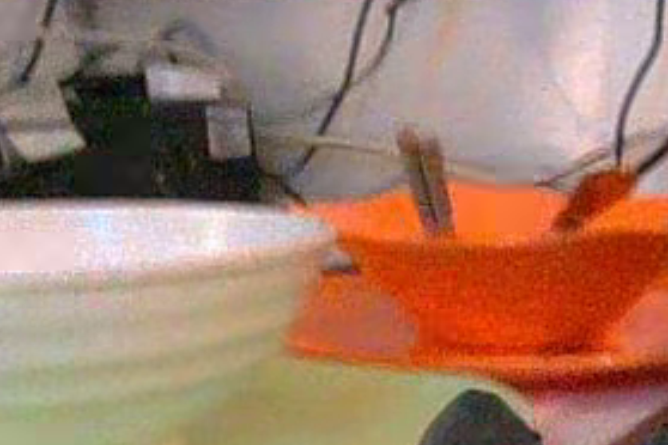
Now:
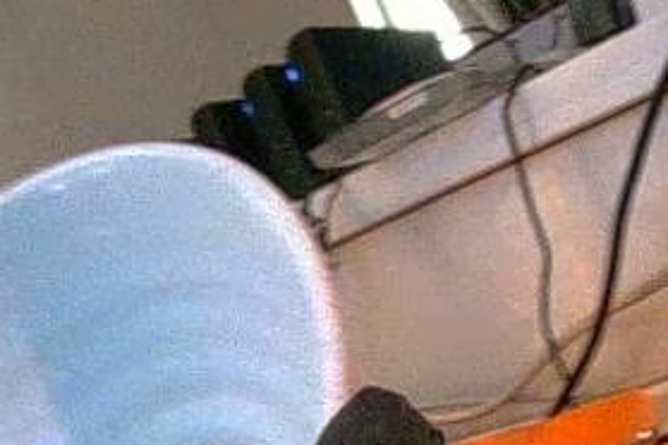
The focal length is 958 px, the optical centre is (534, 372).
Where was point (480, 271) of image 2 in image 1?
[574, 43]
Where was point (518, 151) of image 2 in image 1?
out of view
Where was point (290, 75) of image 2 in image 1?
out of view
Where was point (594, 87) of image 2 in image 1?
out of view
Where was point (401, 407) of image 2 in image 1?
on the gripper
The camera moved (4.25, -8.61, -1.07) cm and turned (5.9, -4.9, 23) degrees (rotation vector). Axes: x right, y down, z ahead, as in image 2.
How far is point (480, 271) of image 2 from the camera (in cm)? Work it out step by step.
Same point in image 1: (574, 43)
Lens distortion: small
Without the rotation = (574, 43) rotated by (-5.9, 4.9, -23) degrees = (543, 141)
Disparity in y = 141 - 271 = -130 px
Pixels from centre = 141 - 372 = -231 px
Depth = (focal length * move down - pixels from centre * move ahead) / disparity = (958 * (-8.61) - (-231) * (-1.07)) / (-130) = (-8248.38 - 247.17) / (-130) = -8495.55 / (-130) = 65.4 cm
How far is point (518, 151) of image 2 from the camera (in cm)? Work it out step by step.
Same point in image 1: out of view, so can't triangulate
Depth ~ 59.2 cm
